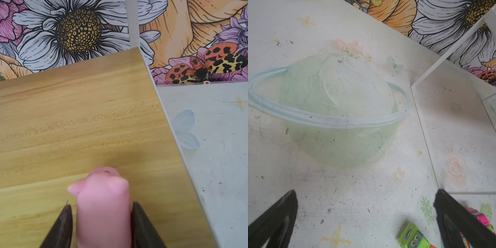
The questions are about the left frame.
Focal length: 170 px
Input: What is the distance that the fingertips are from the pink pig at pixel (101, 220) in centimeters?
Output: 1.5cm
